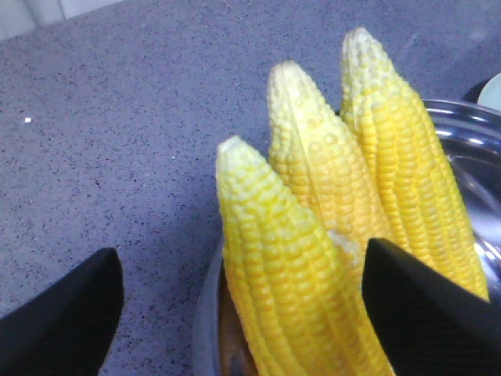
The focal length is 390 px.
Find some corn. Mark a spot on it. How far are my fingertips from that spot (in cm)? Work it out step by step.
Where the fingertips would meet: pixel (242, 268), depth ≈ 12.0 cm
Corn: pixel (296, 298), depth ≈ 12.6 cm
Ahead = object depth - fingertip depth = 12.6 - 12.0 = 0.6 cm
Right of the fingertips ≈ 1.7 cm
Down from the fingertips ≈ 1.1 cm
Straight-line distance = √(ahead² + right² + down²) = √(0.6² + 1.7² + 1.1²) = 2.1 cm
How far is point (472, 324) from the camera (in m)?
0.073
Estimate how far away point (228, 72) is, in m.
0.401
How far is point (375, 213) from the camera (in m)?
0.167
